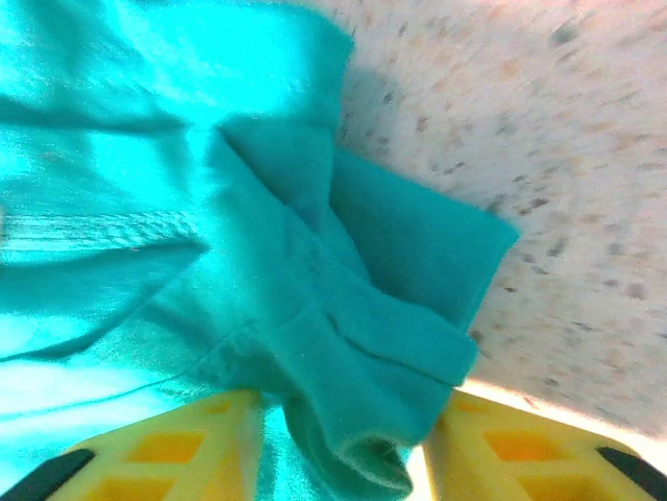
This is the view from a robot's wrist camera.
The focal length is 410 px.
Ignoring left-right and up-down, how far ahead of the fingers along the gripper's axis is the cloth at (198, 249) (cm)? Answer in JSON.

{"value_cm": 2.3}

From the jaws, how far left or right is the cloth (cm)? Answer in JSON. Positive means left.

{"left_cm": 3.6}

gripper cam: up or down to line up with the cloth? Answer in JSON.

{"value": "up"}

